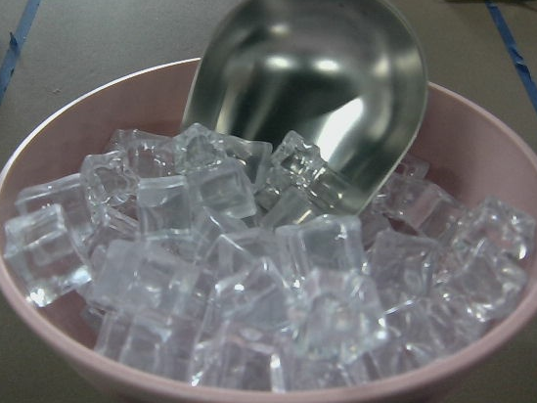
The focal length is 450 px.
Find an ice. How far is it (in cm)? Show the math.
Pixel: (42, 255)
Endpoints: (24, 214), (60, 294)
Size in the image = √((60 − 24)² + (294 − 214)²) = 88 px
Physical size ≈ 3.4 cm
Distance from the camera = focal length × physical size ÷ size in the image = 450 × 3.4 ÷ 88 = 17.4 cm
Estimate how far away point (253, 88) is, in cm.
21.1
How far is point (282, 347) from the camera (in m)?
0.136
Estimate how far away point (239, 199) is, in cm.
17.9
